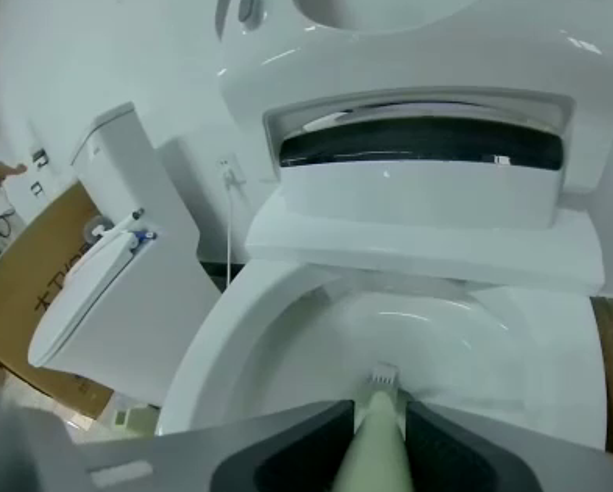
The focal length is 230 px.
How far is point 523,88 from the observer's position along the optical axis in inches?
4.61

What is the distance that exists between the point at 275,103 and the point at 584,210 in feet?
1.085

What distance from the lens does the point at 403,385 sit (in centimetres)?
28.7

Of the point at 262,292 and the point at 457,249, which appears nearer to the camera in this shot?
the point at 457,249

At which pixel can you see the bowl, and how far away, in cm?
[392,322], 30.6 cm

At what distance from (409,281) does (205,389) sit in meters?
0.257

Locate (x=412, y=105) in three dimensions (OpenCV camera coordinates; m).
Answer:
(0.087, -0.133, 0.190)

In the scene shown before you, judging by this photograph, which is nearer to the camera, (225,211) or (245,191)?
(245,191)

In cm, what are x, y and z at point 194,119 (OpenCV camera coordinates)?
(-29.6, -32.0, 58.9)

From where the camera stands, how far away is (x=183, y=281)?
2.192 ft

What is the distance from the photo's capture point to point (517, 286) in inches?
5.92

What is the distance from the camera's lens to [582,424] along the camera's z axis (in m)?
0.052

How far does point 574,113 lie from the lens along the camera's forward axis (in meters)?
0.100

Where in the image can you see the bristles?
(382, 381)

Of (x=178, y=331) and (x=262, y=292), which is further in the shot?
(x=178, y=331)

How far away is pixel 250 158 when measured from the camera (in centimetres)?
30.1

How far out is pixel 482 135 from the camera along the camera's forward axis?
0.158 metres

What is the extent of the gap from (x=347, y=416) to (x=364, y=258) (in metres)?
0.163

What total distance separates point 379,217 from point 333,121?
0.383ft
